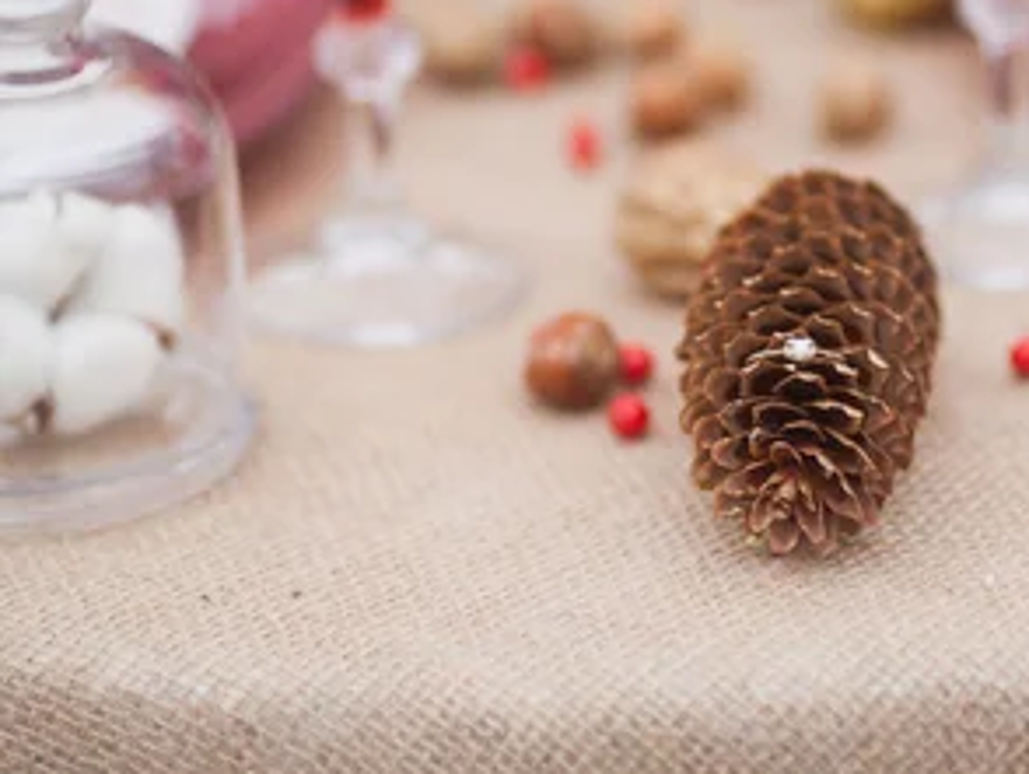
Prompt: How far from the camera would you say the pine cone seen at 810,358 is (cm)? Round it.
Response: 86

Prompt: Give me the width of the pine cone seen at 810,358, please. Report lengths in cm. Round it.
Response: 5

